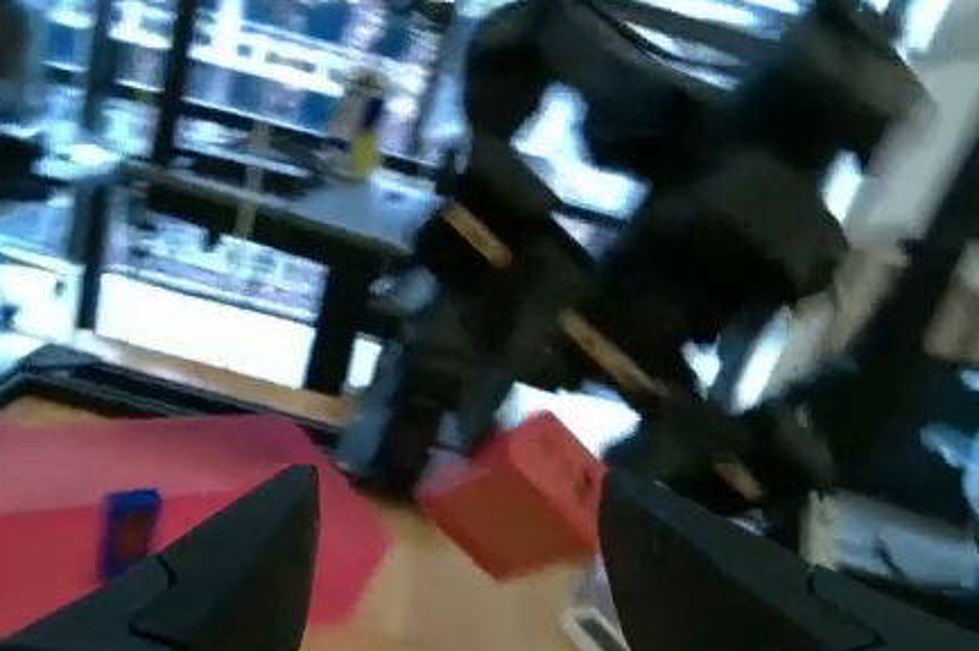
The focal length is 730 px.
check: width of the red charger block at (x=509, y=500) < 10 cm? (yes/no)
Yes
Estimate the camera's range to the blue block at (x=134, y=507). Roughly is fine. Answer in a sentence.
The camera is separated from the blue block at (x=134, y=507) by 47 cm.
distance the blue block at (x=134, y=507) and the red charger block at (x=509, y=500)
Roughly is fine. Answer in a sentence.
The blue block at (x=134, y=507) and the red charger block at (x=509, y=500) are 31 cm apart.
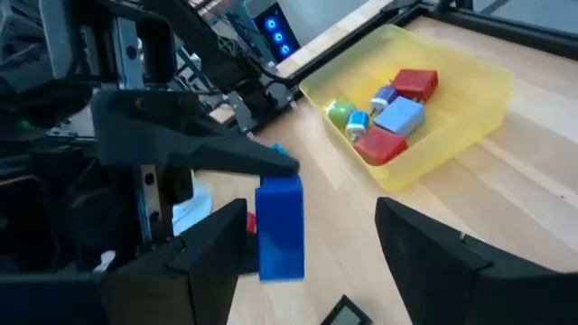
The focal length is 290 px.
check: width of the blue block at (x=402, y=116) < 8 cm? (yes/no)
Yes
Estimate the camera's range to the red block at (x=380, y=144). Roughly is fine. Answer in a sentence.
The camera is separated from the red block at (x=380, y=144) by 39 cm.
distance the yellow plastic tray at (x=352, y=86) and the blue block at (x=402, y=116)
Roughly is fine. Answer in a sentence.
The yellow plastic tray at (x=352, y=86) and the blue block at (x=402, y=116) are 16 cm apart.
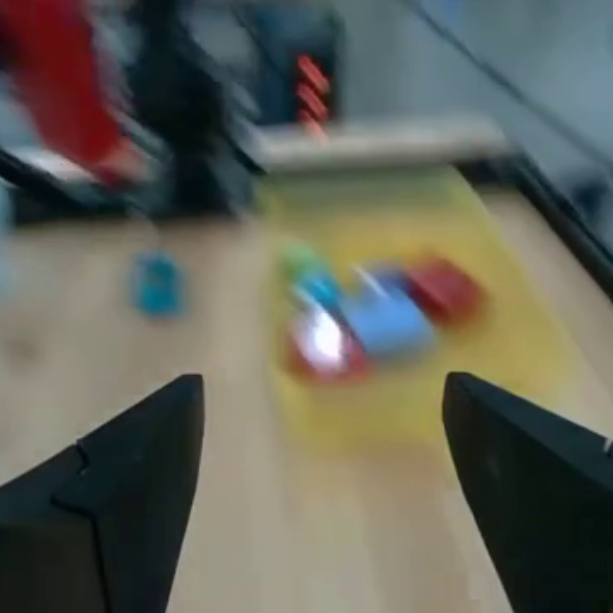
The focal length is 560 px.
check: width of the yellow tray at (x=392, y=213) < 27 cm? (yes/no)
Yes
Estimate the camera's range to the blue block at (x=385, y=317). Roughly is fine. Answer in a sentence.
The camera is separated from the blue block at (x=385, y=317) by 41 cm.
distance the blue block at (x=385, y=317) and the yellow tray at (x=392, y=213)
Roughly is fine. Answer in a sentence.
The blue block at (x=385, y=317) and the yellow tray at (x=392, y=213) are 17 cm apart.
